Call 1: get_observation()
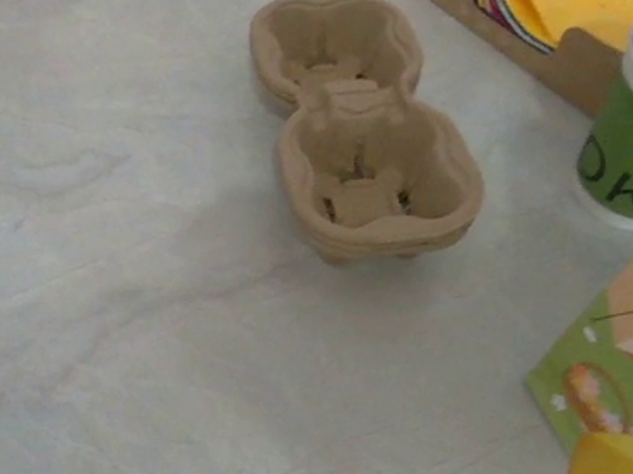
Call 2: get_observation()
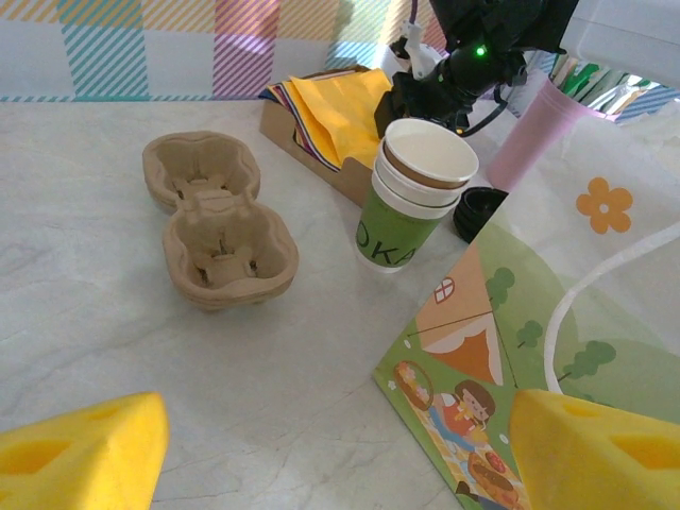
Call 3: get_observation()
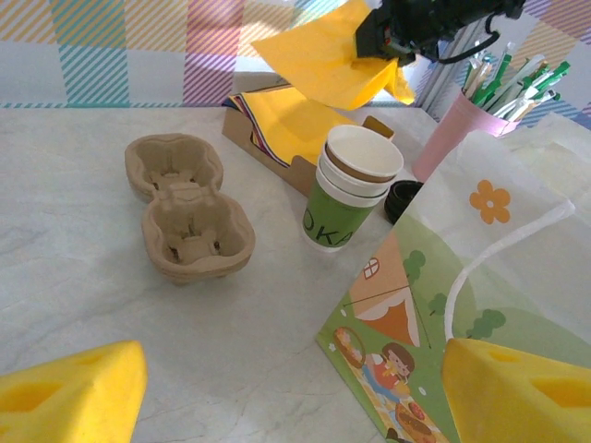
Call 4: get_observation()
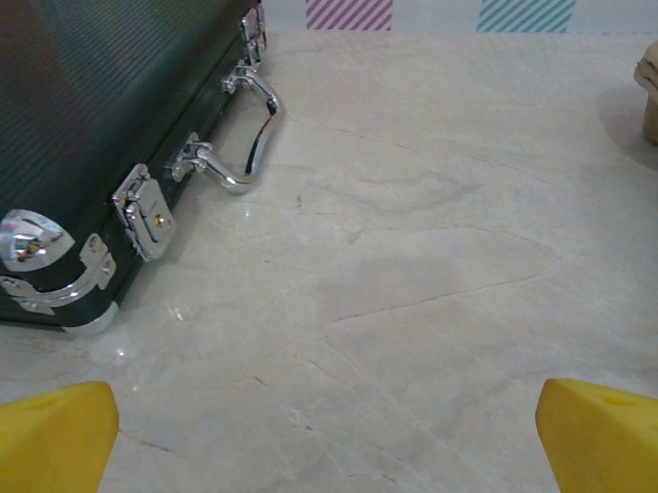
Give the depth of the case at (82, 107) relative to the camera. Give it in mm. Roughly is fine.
186

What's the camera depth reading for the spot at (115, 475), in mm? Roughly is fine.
143

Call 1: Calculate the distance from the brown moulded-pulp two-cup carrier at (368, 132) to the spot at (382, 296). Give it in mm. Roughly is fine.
98

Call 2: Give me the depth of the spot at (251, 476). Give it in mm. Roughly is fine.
292

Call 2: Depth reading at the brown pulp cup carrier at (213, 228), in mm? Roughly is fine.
378

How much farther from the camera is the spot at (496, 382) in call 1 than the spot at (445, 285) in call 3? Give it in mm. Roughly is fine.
136

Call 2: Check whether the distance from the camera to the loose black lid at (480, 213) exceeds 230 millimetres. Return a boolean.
true

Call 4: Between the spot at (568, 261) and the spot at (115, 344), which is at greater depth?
spot at (568, 261)

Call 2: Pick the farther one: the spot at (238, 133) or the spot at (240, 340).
spot at (238, 133)

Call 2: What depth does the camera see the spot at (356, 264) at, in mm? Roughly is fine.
450

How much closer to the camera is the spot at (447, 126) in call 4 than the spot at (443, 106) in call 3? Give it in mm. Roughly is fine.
598

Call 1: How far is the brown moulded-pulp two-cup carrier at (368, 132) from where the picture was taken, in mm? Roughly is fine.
409

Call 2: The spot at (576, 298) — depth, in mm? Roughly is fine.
200

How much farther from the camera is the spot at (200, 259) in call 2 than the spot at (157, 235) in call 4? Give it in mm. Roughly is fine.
191

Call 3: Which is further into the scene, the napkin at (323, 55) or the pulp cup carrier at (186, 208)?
napkin

